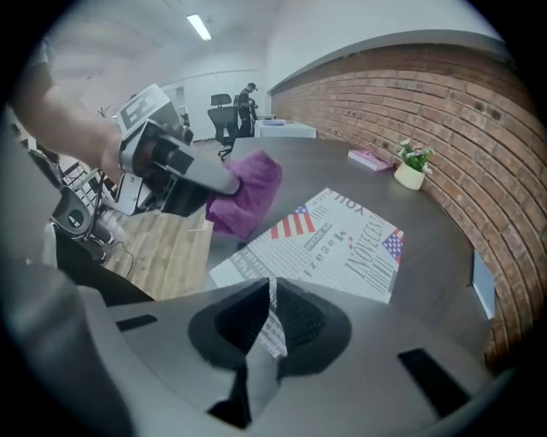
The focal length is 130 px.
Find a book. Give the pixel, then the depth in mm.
(x=332, y=243), 158 millimeters
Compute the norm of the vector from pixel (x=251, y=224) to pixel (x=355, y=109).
Around 1073 millimeters
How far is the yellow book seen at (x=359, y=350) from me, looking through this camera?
Not in the image
